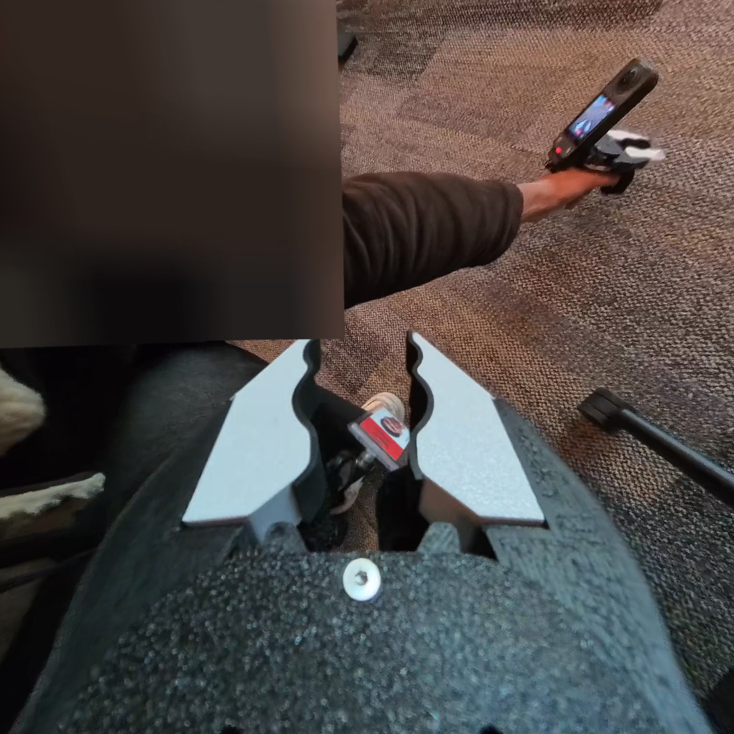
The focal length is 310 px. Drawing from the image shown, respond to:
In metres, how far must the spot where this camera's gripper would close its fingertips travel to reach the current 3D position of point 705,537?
0.555

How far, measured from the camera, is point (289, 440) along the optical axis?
8.0 cm

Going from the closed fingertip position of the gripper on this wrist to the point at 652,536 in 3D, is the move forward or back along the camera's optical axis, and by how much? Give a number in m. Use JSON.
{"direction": "forward", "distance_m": 0.273}

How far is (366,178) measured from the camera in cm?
29.5

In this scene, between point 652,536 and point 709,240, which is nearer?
point 652,536

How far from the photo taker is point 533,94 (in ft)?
2.175

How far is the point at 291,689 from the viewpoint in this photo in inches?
1.54

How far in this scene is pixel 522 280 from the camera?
59.5cm

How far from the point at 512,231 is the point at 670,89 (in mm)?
493

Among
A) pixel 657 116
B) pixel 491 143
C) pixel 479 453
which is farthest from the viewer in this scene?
pixel 491 143

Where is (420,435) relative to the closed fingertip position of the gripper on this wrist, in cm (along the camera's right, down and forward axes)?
(1.5, 3.3, -7.2)

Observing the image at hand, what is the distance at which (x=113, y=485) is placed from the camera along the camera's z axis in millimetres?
196

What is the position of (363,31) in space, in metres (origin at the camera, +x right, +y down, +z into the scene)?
(-0.011, -1.151, 1.056)

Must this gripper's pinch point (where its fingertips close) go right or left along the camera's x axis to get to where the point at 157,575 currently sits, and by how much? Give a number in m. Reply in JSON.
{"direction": "left", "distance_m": 0.036}

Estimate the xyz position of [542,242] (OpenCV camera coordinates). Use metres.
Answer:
(0.335, -0.237, 0.588)

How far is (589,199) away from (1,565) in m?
0.823

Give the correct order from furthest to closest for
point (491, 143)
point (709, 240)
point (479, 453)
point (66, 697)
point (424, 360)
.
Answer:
point (491, 143) > point (709, 240) > point (424, 360) > point (479, 453) > point (66, 697)

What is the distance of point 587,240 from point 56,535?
75.7cm

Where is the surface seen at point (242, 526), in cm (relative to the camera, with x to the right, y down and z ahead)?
(-2.5, 3.2, 6.2)

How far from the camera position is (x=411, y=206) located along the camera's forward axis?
291 mm

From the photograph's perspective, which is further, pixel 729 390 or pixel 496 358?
pixel 496 358

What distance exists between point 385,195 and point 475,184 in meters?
0.121

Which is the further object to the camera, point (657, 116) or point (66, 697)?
point (657, 116)

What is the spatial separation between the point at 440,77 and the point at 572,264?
0.671 meters

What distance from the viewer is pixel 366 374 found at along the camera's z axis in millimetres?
751

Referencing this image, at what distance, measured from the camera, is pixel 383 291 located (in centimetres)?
32.5

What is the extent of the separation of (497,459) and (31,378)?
0.818 feet
